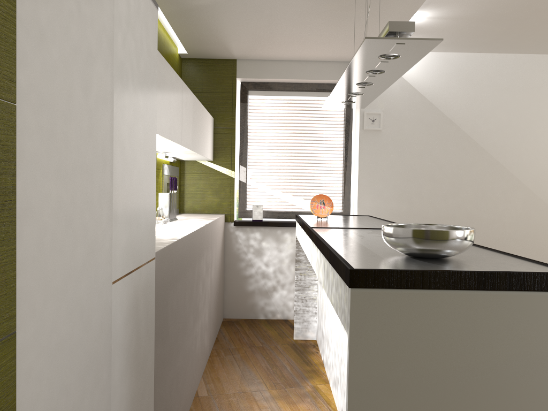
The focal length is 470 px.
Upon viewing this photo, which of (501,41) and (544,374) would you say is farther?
(501,41)

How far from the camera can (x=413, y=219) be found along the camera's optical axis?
15.7 ft

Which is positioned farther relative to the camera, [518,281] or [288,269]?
[288,269]

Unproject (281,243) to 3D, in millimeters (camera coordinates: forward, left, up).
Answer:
(4910, -75, -390)

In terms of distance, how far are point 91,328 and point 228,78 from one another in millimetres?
3946

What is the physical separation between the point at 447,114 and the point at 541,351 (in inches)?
149

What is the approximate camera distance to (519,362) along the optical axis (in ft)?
4.41

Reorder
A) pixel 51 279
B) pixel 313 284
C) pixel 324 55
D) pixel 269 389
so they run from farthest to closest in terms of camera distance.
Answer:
pixel 324 55
pixel 313 284
pixel 269 389
pixel 51 279

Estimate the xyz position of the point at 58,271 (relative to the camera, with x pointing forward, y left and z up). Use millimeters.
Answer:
(1043, 475, -144)

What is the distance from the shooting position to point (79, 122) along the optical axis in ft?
3.75

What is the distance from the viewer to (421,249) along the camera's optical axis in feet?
5.03

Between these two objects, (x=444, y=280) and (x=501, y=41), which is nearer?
(x=444, y=280)

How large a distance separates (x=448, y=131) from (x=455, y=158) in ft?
0.93

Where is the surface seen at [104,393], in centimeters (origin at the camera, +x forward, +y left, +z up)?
(136, 48, -54)

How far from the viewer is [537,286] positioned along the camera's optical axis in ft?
4.38

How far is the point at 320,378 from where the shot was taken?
342cm

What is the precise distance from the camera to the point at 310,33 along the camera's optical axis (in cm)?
399

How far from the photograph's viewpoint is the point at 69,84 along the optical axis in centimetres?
108

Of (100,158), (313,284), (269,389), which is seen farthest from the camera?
(313,284)

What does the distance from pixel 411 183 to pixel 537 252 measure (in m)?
1.47

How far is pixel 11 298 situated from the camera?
2.79ft

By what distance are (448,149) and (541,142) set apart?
0.94m

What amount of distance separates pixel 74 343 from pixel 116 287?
33 cm
